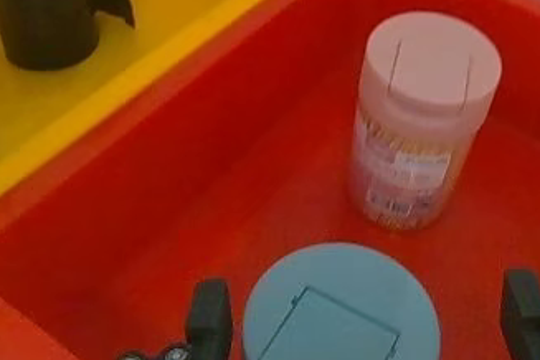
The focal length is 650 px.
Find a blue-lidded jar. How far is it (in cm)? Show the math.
Position in the image: (339, 357)
Opposite edges: (243, 344), (440, 326)
Apparent size = sqrt((440 - 243)**2 + (344 - 326)**2) = 198 px
Physical size ~ 4.9 cm
Depth = focal length * physical size / apparent size = 650 * 4.9 / 198 = 16.1 cm
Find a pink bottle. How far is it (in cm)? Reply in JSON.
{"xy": [421, 118], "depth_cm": 22.4}
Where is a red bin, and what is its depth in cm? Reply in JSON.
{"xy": [141, 184], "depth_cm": 23.5}
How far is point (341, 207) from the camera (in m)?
0.29
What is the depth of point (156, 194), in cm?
24.8
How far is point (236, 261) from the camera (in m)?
0.27
